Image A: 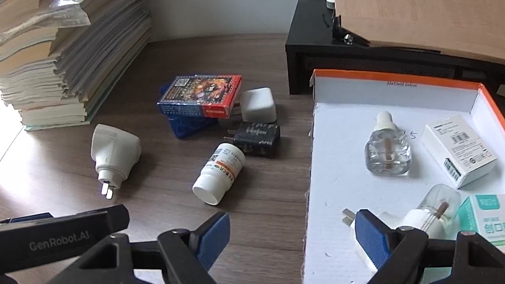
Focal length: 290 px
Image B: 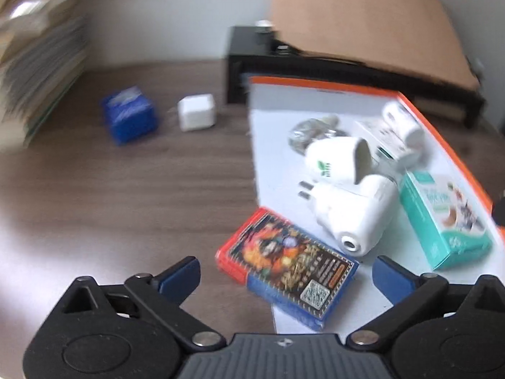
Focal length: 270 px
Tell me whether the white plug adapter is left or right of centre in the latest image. right
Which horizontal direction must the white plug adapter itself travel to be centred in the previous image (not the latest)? right
